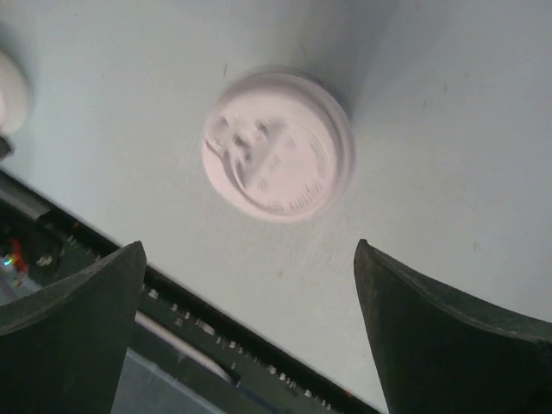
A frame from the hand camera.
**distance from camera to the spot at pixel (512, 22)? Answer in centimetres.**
23.8cm

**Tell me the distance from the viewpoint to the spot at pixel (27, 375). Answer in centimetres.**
6.7cm

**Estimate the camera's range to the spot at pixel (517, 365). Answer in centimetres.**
6.0cm

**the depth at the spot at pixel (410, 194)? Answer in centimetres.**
30.0cm

